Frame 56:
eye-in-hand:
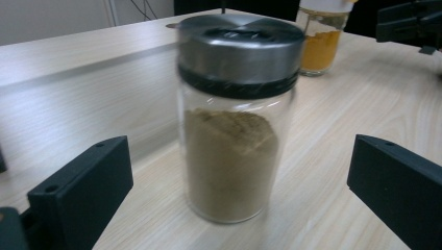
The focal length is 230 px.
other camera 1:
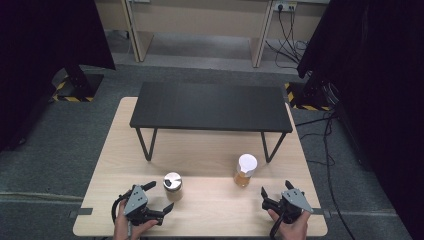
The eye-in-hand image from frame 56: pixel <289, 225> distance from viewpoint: 13.2 cm.
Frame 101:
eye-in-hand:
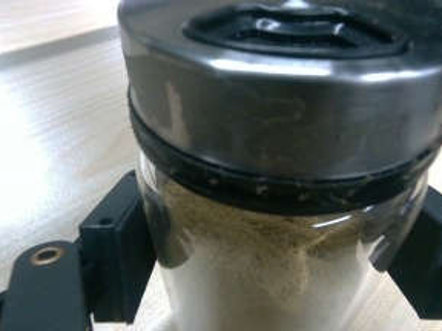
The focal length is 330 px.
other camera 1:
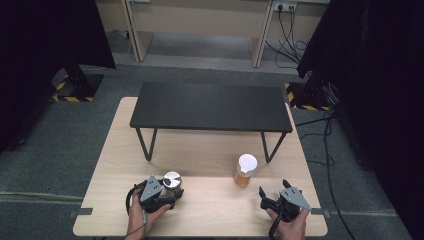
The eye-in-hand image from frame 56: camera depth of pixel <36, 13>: 125.6 cm.
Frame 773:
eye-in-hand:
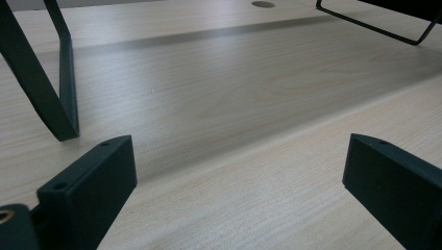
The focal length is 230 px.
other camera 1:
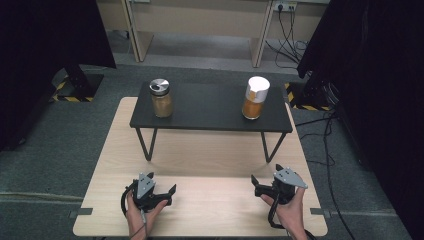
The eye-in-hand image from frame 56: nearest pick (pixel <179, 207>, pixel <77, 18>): Pixel <179, 207>.
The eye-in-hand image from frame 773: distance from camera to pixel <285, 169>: 14.0 cm.
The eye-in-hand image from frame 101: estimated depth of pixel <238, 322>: 7.1 cm.
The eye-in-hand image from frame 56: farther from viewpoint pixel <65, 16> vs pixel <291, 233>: Pixel <65, 16>.
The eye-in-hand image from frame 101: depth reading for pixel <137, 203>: 7.7 cm.
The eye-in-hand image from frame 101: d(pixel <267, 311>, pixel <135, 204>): 3.6 cm.
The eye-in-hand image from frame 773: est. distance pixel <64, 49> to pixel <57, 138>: 13.0 cm.
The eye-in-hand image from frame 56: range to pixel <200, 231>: 12.7 cm.
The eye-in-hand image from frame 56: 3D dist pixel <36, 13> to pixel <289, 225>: 169.6 cm.
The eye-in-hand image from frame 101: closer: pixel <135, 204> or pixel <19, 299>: Pixel <19, 299>.
